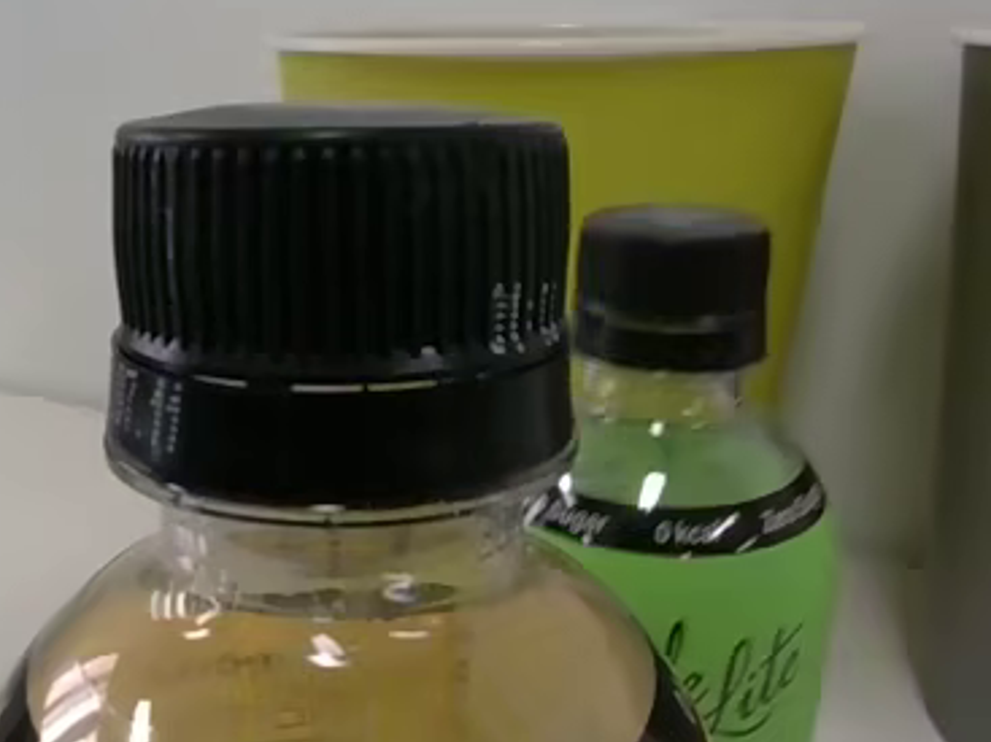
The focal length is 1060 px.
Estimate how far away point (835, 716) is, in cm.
37.9
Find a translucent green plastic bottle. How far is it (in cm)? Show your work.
Pixel: (722, 538)
Endpoints: (556, 493), (831, 532)
Apparent span = √((831 - 556)² + (532 - 493)²) = 278 px
True span ≈ 4.6 cm
Depth = focal length × true span / apparent span = 1060 × 4.6 / 278 = 17.5 cm
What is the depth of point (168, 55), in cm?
54.8
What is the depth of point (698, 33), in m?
0.417
